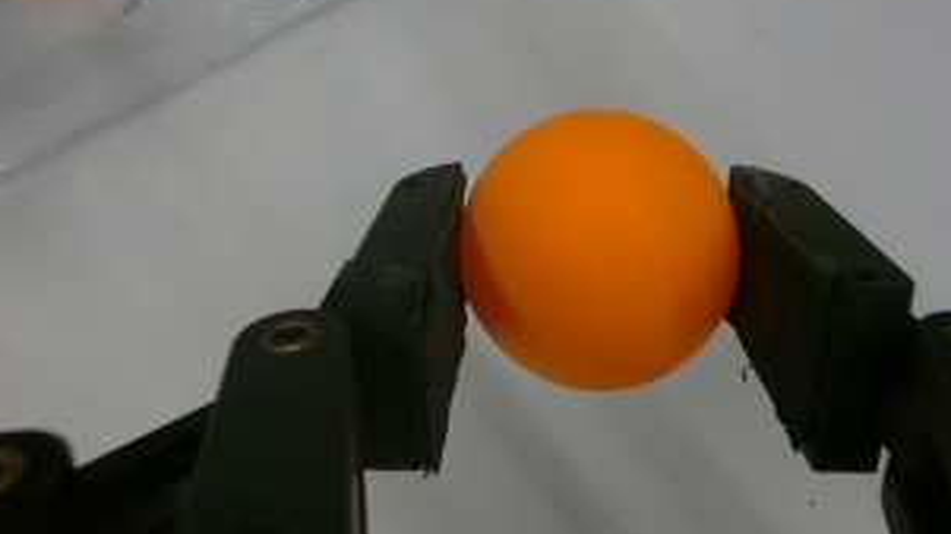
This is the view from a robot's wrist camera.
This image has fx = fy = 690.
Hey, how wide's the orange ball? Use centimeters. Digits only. 3.5
